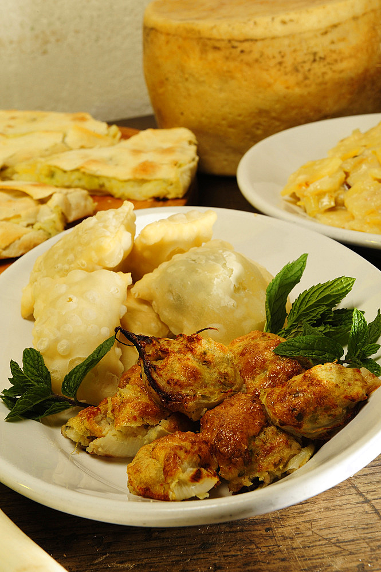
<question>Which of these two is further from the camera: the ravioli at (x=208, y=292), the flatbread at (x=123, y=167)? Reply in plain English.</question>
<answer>Depth comparison of the ravioli at (x=208, y=292) and the flatbread at (x=123, y=167): the farther is the flatbread.</answer>
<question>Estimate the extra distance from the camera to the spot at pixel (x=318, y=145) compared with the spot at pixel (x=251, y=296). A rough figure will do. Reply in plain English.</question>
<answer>Behind the spot at pixel (x=251, y=296), at a greater camera distance, sits the spot at pixel (x=318, y=145), by 0.22 m.</answer>
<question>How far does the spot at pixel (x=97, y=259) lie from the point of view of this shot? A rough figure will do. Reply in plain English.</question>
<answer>Measured from the camera, the spot at pixel (x=97, y=259) is 0.45 m away.</answer>
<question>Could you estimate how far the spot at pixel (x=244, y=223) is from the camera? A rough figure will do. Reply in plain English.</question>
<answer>Relative to the camera, the spot at pixel (x=244, y=223) sits at a depth of 0.53 m.</answer>
